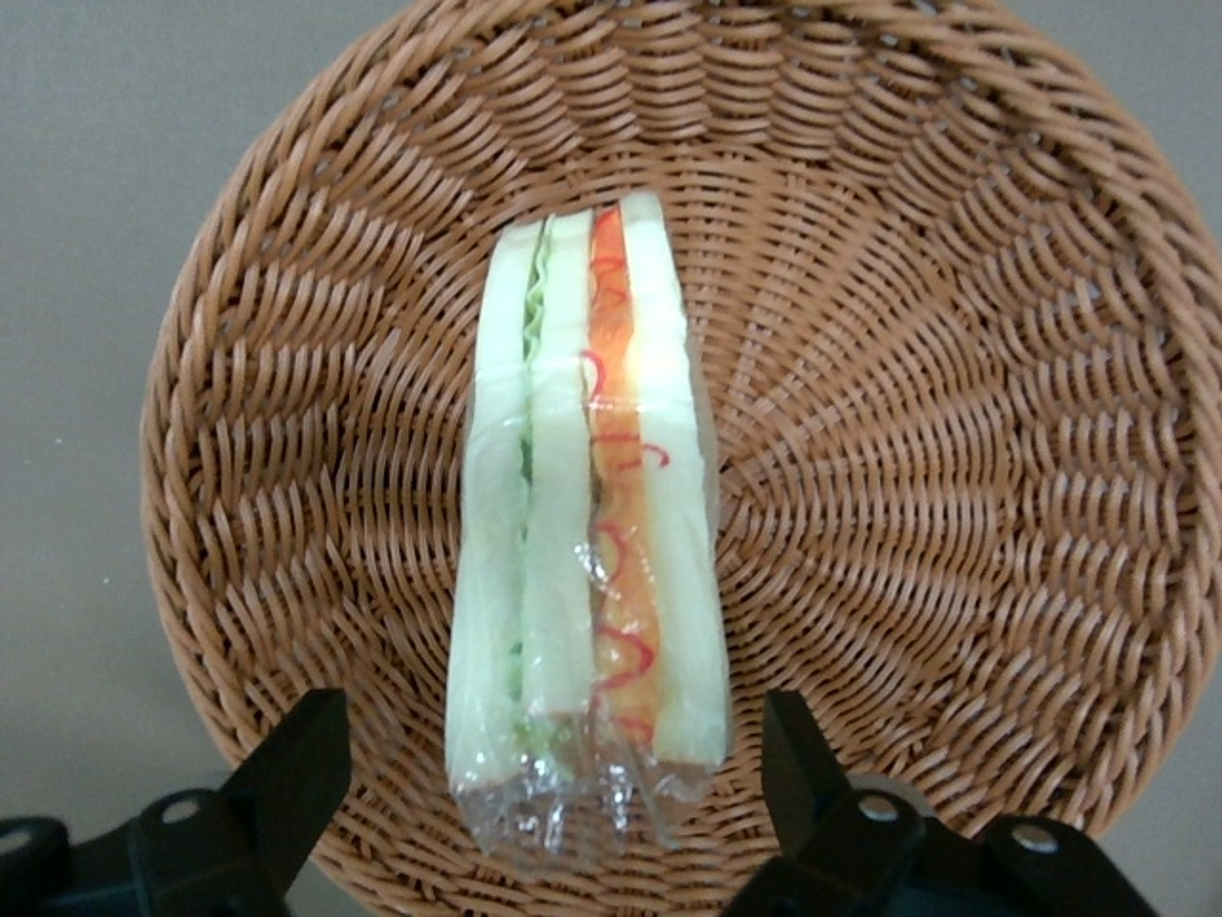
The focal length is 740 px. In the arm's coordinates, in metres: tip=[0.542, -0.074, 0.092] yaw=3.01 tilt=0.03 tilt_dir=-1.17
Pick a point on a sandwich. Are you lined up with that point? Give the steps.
Sandwich: pixel (587, 554)
Going straight down, the gripper lands at: (561, 705)
Gap right in the picture ≈ 0.007 m
Gap up in the picture ≈ 0.038 m
Picture right, in the arm's axes = (cos(yaw), sin(yaw)) = (cos(3.01), sin(3.01)) = (-0.991, 0.131)
Picture up, in the arm's axes = (-sin(yaw), cos(yaw)) = (-0.131, -0.991)
Move = gap right × picture right + gap up × picture up = 0.007 × (-0.991, 0.131) + 0.038 × (-0.131, -0.991) = (-0.012, -0.037) m
Target = tip + move = (0.542, -0.074) + (-0.012, -0.037) = (0.530, -0.111) m
Distance to move = √((-0.012)² + (-0.037)²) = 0.039 m
Lined up (within 0.02 m)? 0.039 ≥ 0.02, so no
